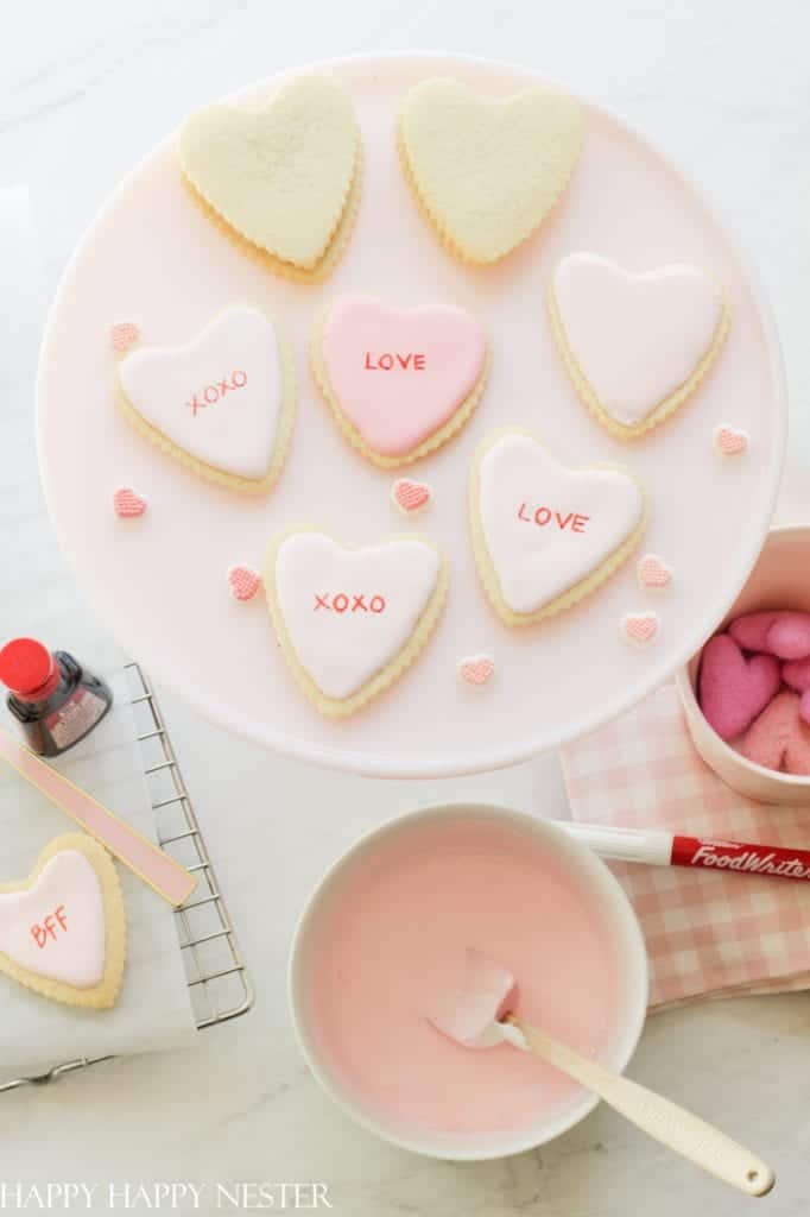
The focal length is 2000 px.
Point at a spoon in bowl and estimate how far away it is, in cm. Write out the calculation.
Location: (624, 1096)
Endpoints: (447, 994), (770, 1187)
Span in the image = √((770 − 447)² + (1187 − 994)²) = 376 px
Actual span ≈ 16.1 cm
Distance from the camera = focal length × actual span ÷ span in the image = 2000 × 16.1 ÷ 376 = 85.6 cm
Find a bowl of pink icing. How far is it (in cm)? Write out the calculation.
Location: (421, 958)
Endpoints: (331, 1095), (599, 861)
Span in the image = √((599 − 331)² + (1095 − 861)²) = 356 px
Actual span ≈ 15.9 cm
Distance from the camera = focal length × actual span ÷ span in the image = 2000 × 15.9 ÷ 356 = 89.3 cm
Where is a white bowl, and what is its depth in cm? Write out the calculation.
Location: (624, 981)
Endpoints: (320, 1083), (631, 908)
Span in the image = √((631 − 320)² + (1083 − 908)²) = 357 px
Actual span ≈ 15.5 cm
Distance from the camera = focal length × actual span ÷ span in the image = 2000 × 15.5 ÷ 357 = 86.8 cm
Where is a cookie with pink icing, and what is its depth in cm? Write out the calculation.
Location: (548, 524)
Endpoints: (489, 437), (589, 593)
Span in the image = √((589 − 489)² + (593 − 437)²) = 185 px
Actual span ≈ 7.3 cm
Distance from the camera = focal length × actual span ÷ span in the image = 2000 × 7.3 ÷ 185 = 78.9 cm
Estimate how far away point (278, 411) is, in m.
0.799
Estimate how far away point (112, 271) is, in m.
0.801
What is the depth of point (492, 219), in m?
0.804
